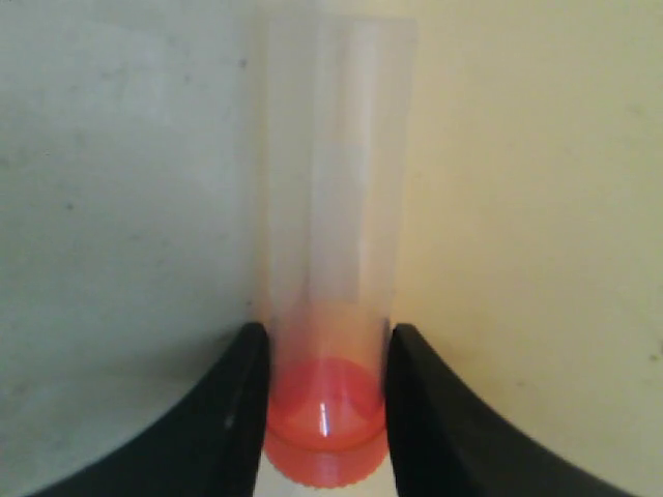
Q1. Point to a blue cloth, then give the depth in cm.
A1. I don't see any blue cloth in this image.

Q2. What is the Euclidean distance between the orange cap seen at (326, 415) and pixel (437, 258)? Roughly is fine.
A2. Approximately 4cm.

